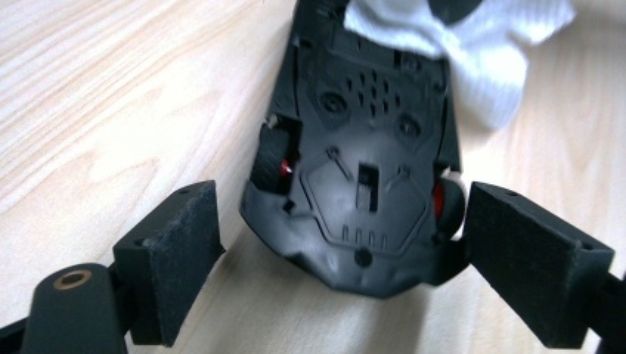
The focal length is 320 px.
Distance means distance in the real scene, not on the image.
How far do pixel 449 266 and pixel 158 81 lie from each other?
13.6cm

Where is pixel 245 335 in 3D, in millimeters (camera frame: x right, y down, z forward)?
(-21, 49, 99)

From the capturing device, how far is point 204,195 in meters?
0.083

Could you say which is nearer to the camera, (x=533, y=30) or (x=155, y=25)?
(x=533, y=30)

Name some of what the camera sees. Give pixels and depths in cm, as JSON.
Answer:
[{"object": "red-hubbed wheel", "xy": [445, 201], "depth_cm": 8.9}]

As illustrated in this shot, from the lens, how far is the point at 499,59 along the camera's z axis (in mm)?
129

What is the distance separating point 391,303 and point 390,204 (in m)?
0.045

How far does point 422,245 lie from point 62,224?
115mm

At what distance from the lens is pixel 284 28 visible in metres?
0.172

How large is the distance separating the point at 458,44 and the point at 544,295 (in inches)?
3.92

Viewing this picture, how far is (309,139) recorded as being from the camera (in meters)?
0.089

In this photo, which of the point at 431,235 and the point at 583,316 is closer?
the point at 583,316

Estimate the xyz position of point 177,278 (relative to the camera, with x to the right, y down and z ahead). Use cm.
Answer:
(-2.9, 2.2, 6.9)

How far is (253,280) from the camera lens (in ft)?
0.351

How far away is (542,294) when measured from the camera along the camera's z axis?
6.6cm

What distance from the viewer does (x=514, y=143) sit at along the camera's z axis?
0.156m

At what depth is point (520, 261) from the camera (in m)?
0.072

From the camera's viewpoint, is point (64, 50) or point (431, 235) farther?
point (64, 50)
